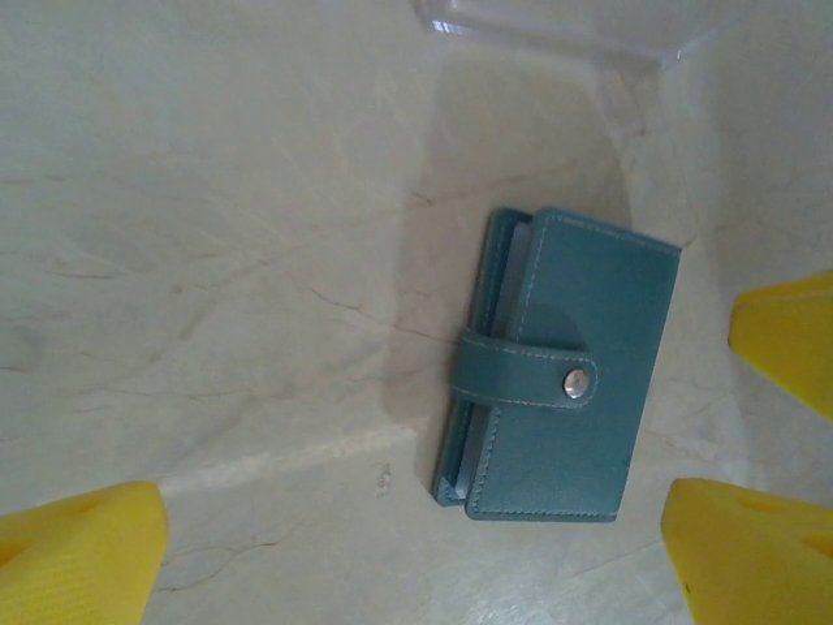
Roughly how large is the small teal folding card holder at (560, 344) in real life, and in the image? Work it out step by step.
Actual size ≈ 10.3 cm
Edge pixels: (516, 519), (589, 219)
Size in the image = √((589 - 516)² + (519 - 219)²) = 309 px
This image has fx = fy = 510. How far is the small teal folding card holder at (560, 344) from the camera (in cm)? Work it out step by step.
Distance = focal length × actual size / size in the image = 510 × 10.3 / 309 = 17.0 cm
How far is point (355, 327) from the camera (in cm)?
15.4
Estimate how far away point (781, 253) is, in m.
0.249
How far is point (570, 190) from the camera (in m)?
0.182
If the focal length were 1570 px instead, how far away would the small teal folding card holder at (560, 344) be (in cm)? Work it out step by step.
Distance = focal length × actual size / size in the image = 1570 × 10.3 / 309 = 52.3 cm
